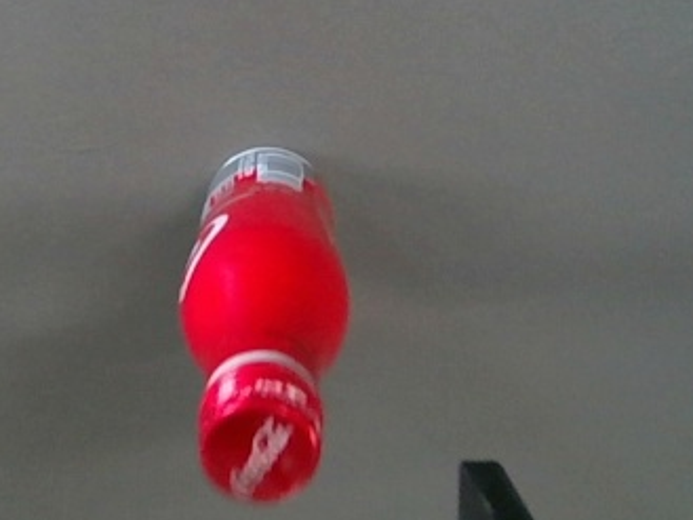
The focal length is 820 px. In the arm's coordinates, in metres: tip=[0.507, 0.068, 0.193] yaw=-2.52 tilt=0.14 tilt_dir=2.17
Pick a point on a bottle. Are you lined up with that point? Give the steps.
Bottle: pixel (264, 304)
Spot straight below the gripper: (216, 434)
Offset right in the picture ≈ 0.010 m
Offset up in the picture ≈ 0.012 m
Picture right, in the arm's axes = (cos(yaw), sin(yaw)) = (cos(-2.52), sin(-2.52)) = (-0.813, -0.582)
Picture up, in the arm's axes = (-sin(yaw), cos(yaw)) = (0.582, -0.813)
Move = offset right * picture right + offset up * picture up = 0.010 * (-0.813, -0.582) + 0.012 * (0.582, -0.813) = (-0.001, -0.016) m
Target = tip + move = (0.507, 0.068) + (-0.001, -0.016) = (0.506, 0.052) m
Length of the move = sqrt((-0.001)^2 + (-0.016)^2) = 0.016 m
Lined up (within 0.02 m)? 0.016 < 0.02, so yes
